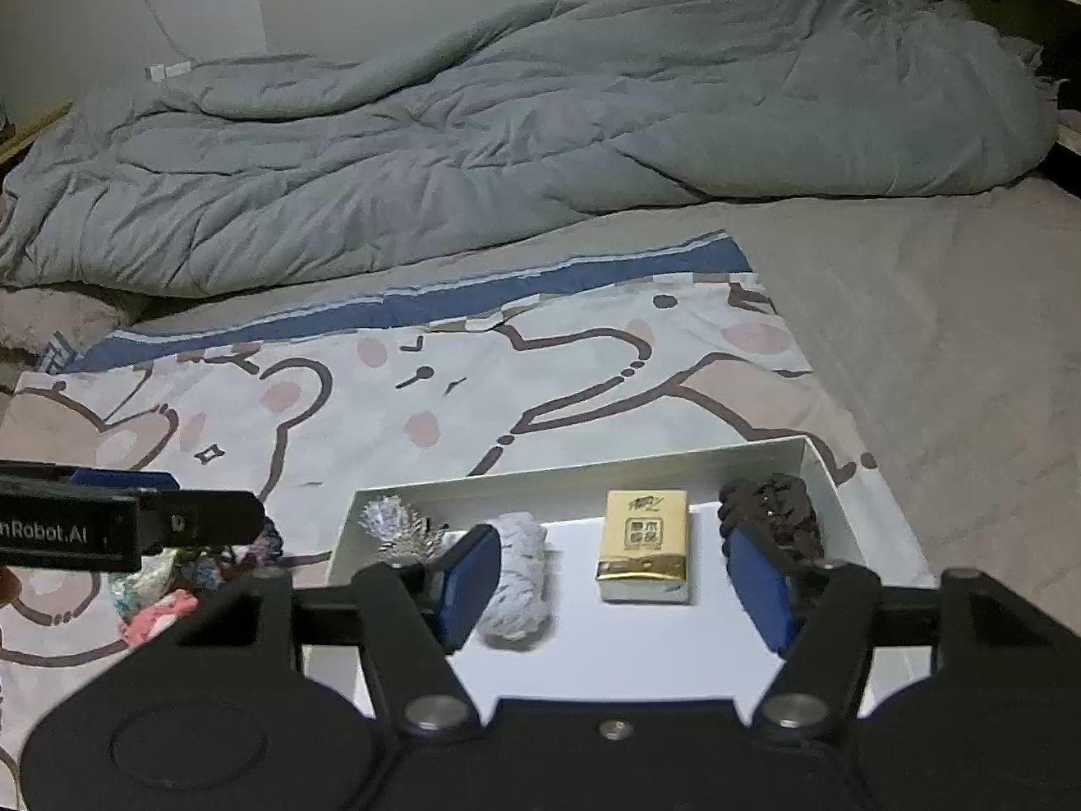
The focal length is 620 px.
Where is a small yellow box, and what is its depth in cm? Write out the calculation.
Pixel: (646, 524)
Edges: (600, 547), (687, 546)
Size in pixels = sqrt((687 - 600)^2 + (547 - 546)^2) = 87 px
Actual size ≈ 5.4 cm
Distance = focal length * actual size / size in pixels = 620 * 5.4 / 87 = 38.5 cm
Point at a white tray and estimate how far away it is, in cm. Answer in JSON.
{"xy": [596, 650], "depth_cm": 34.2}
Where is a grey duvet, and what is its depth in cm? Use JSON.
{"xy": [231, 176], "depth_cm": 74.5}
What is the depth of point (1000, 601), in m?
0.073
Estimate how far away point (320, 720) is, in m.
0.050
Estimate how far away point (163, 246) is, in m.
0.656
